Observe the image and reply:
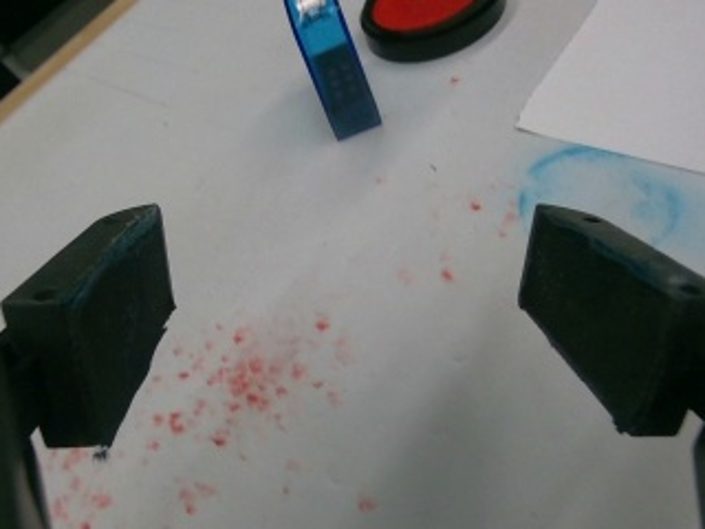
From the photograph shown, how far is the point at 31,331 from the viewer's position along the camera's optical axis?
0.217 ft

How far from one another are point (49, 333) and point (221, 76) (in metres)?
0.245

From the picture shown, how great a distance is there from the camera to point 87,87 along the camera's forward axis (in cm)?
32.5

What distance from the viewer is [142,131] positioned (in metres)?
0.271

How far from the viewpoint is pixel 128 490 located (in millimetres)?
153

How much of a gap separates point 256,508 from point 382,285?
0.080 metres

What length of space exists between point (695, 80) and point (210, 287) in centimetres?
19.3

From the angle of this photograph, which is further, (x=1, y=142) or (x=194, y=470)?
(x=1, y=142)

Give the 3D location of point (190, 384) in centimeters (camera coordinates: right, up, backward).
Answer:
(-5.8, -4.3, -16.8)

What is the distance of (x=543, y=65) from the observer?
20.2cm

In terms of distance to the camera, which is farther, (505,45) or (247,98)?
(247,98)

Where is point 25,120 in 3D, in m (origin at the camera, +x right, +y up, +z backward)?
(-0.237, 0.104, -0.329)

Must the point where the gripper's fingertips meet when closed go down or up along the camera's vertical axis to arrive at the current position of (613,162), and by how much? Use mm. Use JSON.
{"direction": "up", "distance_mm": 30}

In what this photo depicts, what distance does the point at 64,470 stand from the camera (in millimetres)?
164

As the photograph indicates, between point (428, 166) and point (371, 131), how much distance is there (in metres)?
0.036

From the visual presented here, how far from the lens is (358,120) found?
20.7cm

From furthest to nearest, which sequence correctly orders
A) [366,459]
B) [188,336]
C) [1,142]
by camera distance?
[1,142] > [188,336] > [366,459]

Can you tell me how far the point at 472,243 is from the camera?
16.6 cm

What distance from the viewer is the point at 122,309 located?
0.269 ft

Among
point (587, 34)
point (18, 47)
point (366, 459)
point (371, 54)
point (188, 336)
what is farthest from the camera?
point (18, 47)

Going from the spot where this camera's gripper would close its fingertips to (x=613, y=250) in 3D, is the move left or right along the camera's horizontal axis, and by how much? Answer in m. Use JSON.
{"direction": "right", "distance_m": 0.046}

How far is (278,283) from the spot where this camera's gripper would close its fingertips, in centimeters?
7.9

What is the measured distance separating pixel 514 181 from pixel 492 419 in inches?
3.35

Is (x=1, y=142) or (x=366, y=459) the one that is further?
(x=1, y=142)

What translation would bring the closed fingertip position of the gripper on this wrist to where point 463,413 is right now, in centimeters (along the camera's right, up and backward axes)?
(3.4, -4.7, -3.0)

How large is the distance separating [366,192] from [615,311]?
0.123 m

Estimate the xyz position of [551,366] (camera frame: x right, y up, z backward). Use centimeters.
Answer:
(5.6, -2.9, -13.7)
